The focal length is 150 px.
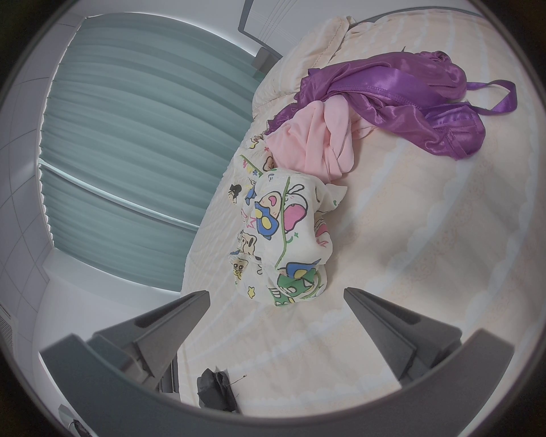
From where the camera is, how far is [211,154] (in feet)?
4.118

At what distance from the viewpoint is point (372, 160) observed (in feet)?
0.515

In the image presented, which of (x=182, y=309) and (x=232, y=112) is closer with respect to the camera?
(x=182, y=309)

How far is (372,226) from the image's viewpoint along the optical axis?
0.137m

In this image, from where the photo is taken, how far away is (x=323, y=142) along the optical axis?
0.559 feet

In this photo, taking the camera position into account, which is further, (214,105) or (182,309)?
(214,105)

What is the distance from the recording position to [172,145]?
3.564ft

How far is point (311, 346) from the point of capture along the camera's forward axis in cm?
13.8

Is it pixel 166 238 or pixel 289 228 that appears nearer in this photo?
pixel 289 228

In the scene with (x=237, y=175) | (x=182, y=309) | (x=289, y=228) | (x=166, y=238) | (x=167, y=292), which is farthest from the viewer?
(x=167, y=292)

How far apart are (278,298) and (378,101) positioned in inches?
10.40

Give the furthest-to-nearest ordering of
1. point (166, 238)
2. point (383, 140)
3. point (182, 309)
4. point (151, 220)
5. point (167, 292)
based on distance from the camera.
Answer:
point (167, 292)
point (166, 238)
point (151, 220)
point (383, 140)
point (182, 309)

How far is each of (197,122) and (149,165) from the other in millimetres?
605

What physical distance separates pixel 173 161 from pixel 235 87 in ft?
2.863

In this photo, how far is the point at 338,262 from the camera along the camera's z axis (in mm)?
157

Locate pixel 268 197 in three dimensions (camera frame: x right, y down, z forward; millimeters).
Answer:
(-4, -21, 144)

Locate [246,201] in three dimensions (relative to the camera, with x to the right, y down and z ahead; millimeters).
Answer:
(-38, -25, 206)

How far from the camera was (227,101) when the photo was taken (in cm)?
104.3

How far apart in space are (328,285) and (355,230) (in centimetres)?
7.0

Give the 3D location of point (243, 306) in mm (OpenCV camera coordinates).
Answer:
(-62, 183, 279)

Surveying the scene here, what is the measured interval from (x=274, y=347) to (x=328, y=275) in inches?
5.62

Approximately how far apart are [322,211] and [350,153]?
84mm

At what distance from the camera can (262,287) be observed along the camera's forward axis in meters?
0.233
